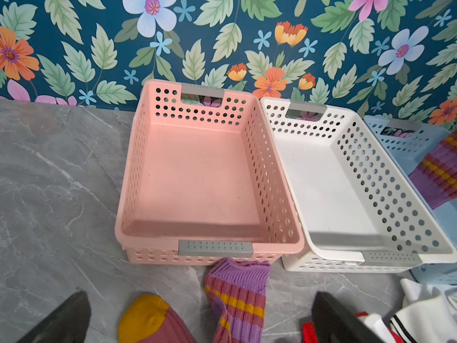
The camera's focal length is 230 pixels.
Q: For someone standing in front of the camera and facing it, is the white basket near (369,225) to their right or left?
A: Left.
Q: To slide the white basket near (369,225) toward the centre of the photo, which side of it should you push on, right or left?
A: Right.
